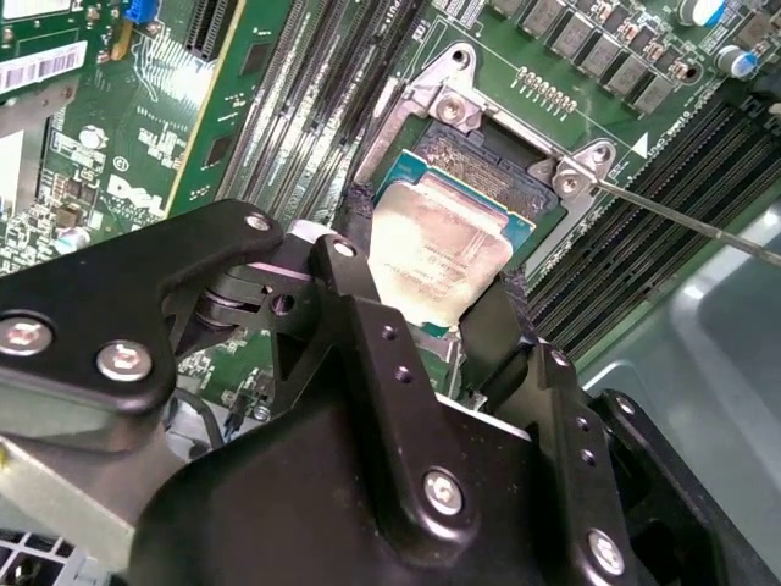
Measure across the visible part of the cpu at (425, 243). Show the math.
Real span ≈ 4.2 cm
Endpoints: (373, 212), (489, 282)
Span in pixels = √((489 - 373)² + (282 - 212)²) = 135 px
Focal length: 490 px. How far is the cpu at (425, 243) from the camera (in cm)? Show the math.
Distance from the camera = focal length · real span / span in pixels = 490 · 4.2 / 135 = 15.2 cm
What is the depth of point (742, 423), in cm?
14.5
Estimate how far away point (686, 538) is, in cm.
8.5
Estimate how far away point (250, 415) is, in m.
0.241
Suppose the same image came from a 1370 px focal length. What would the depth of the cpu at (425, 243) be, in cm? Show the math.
Distance from the camera = focal length · real span / span in pixels = 1370 · 4.2 / 135 = 42.6 cm
